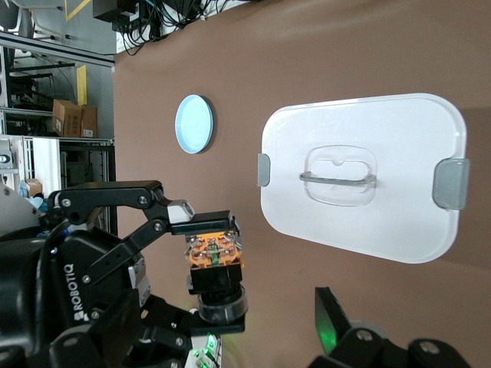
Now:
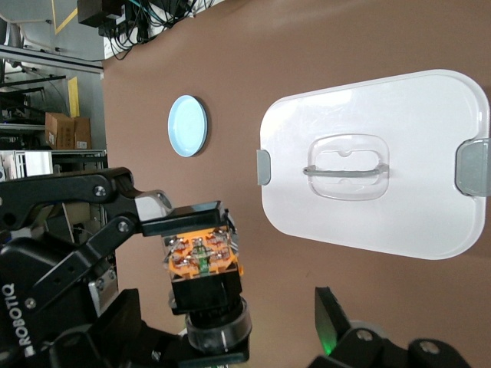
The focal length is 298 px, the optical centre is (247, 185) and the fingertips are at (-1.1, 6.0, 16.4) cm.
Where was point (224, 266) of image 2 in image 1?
[230, 260]
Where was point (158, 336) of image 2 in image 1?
[175, 311]
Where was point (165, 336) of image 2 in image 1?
[180, 312]
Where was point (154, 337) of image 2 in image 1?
[172, 311]
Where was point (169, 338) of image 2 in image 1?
[183, 313]
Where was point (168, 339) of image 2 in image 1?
[182, 313]
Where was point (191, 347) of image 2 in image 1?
[201, 319]
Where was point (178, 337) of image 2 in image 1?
[190, 313]
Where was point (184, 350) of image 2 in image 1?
[195, 321]
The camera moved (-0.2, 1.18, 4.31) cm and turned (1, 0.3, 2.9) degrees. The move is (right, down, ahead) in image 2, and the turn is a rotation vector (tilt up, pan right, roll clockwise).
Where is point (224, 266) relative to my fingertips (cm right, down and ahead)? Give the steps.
In image 1: (230, 260)
Lens distortion: small
Corrected for the turn = (230, 260) rotated by (-1, -0.3, -2.9) degrees = (232, 266)
Parallax in x = 232 − 224 = 8 px, too small to triangulate
Depth ≈ 12.8 cm
Right of the camera = (x − centre x) × depth / focal length = (224 − 247) × 12.8 / 298 = -1.0 cm
Down from the camera = (y − centre y) × depth / focal length = (266 − 185) × 12.8 / 298 = 3.5 cm
Offset = (right, down, depth) − fingertips = (-1.0, 3.5, 12.8) − (-1.1, 6.0, 16.4) = (0.1, -2.5, -3.6) cm
Between the fingers? no
